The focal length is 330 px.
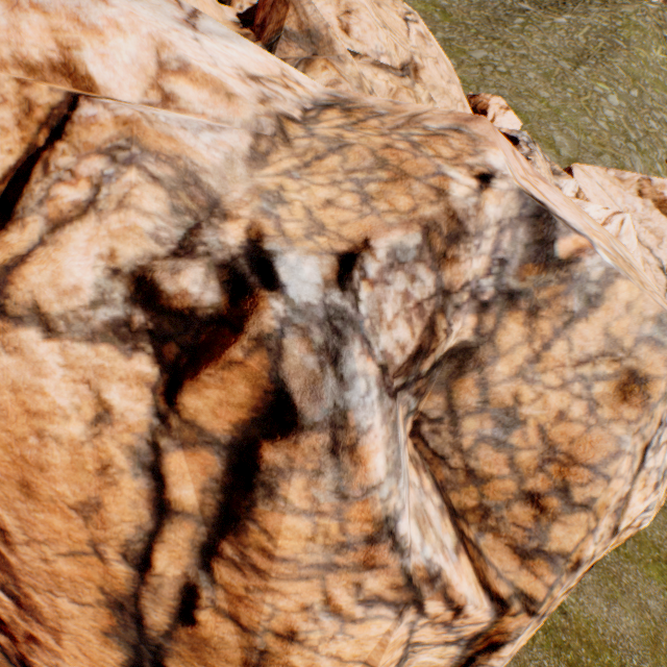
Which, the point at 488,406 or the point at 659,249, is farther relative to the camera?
the point at 659,249

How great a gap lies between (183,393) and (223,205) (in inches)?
74.8

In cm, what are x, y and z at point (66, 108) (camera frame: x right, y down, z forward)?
(-257, -216, 321)

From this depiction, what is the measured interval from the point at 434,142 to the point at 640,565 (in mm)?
10920

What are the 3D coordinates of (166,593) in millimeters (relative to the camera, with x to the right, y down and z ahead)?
(-1836, 2854, 3660)

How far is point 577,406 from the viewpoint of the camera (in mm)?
3994

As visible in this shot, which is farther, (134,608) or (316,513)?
(134,608)

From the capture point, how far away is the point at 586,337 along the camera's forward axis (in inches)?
156

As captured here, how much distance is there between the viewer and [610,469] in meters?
3.98

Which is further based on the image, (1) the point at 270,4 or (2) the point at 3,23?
(1) the point at 270,4

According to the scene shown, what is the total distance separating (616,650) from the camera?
701 cm

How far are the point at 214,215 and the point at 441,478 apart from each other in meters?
4.11

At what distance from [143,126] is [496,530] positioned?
5905 millimetres

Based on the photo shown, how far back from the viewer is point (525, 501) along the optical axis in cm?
409

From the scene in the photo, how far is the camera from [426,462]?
433cm

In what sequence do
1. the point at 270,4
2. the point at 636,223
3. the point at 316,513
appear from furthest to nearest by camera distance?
the point at 636,223
the point at 270,4
the point at 316,513

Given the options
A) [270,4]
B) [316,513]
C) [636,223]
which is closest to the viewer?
[316,513]

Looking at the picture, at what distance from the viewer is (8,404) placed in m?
3.23

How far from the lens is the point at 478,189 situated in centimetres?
362

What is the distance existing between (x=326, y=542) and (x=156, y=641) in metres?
2.84

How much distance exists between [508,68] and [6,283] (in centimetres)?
2721

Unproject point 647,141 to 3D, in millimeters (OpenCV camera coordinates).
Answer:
(18358, -11234, 19484)

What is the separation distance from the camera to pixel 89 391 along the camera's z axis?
3.19 m
